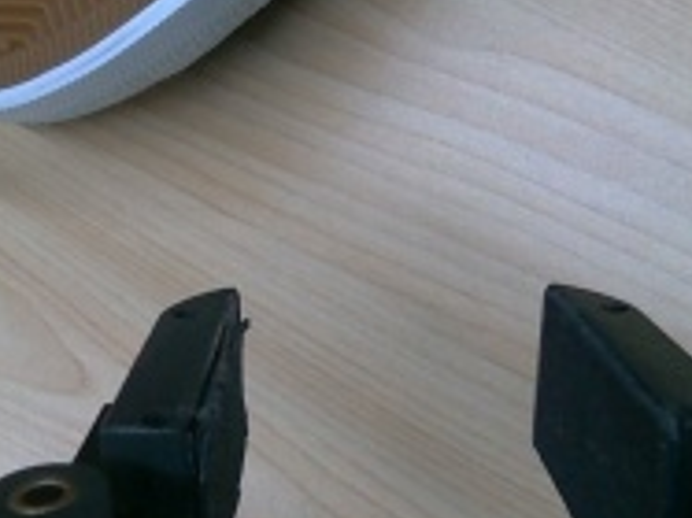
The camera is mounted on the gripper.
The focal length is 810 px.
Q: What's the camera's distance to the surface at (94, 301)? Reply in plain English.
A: 20.3 centimetres from the camera.
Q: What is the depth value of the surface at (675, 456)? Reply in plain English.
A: I'd estimate 7.2 centimetres.
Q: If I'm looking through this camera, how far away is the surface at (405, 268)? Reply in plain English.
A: It's 20.1 centimetres away.
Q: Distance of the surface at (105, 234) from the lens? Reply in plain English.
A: It's about 20.7 centimetres away.
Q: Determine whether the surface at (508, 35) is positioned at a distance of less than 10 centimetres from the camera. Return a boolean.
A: False
